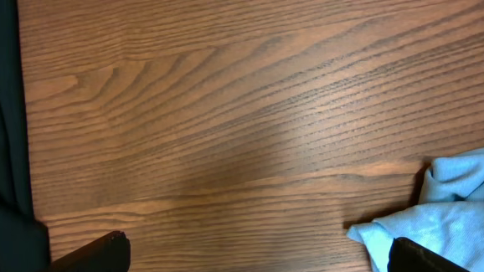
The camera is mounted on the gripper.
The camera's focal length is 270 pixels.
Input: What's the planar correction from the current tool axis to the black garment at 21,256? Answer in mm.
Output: Left 212 millimetres / down 116 millimetres.
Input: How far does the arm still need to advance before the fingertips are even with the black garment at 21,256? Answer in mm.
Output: 102 millimetres.
